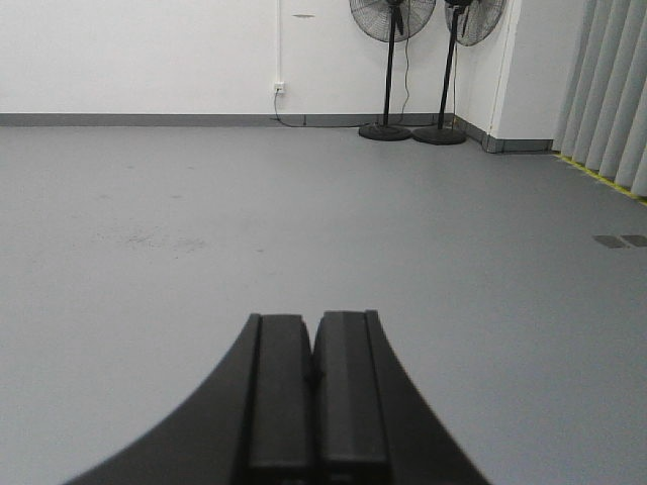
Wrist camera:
the spot at (130, 373) camera range (meters): 1.36
the spot at (29, 71) z-depth (meters): 3.47
dist the spot at (130, 373) to the spot at (270, 122) (meters): 2.66
viewer distance to the spot at (616, 415) (meters): 1.27
the spot at (19, 115) depth (meters): 3.59
the spot at (48, 459) distance from viewpoint (meters): 1.12
